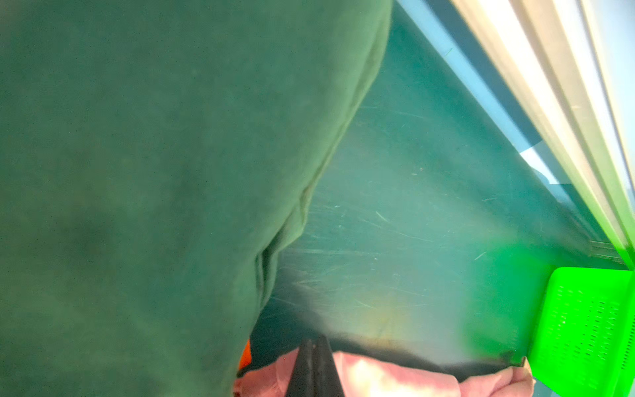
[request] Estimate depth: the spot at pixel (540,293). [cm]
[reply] roughly 40.1 centimetres
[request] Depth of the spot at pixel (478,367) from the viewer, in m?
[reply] roughly 0.313 metres
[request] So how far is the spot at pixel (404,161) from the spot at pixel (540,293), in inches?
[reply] roughly 17.0 inches
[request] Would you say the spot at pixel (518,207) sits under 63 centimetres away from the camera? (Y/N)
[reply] Y
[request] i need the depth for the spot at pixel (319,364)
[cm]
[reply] roughly 7.5 centimetres
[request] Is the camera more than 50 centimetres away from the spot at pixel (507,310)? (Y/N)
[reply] N
